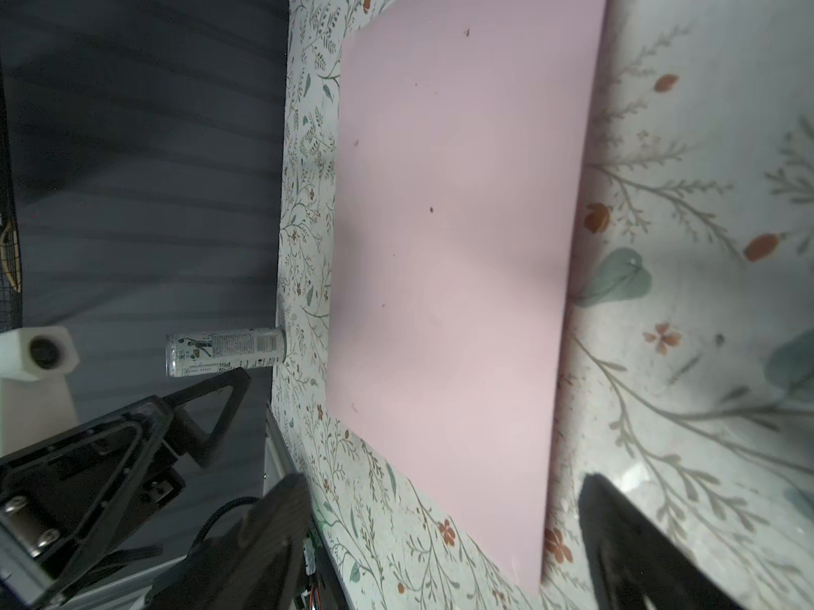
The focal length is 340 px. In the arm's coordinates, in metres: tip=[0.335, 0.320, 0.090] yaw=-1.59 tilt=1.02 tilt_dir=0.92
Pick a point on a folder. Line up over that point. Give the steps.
Folder: pixel (450, 237)
Going straight down, the gripper lands at: (590, 434)
Offset right in the image: about -0.066 m
Offset up in the image: about 0.086 m
Image right, in the arm's axes = (cos(yaw), sin(yaw)) = (cos(-1.59), sin(-1.59)) = (-0.019, -1.000)
Image up, in the arm's axes = (-sin(yaw), cos(yaw)) = (1.000, -0.019)
Move = offset right * image right + offset up * image up = -0.066 * (-0.019, -1.000) + 0.086 * (1.000, -0.019) = (0.087, 0.064) m
New position = tip + move = (0.335, 0.320) + (0.087, 0.064) = (0.422, 0.384) m
Length of the move = sqrt(0.087^2 + 0.064^2) = 0.108 m
Already lined up (within 0.02 m)? 0.108 >= 0.02, so no
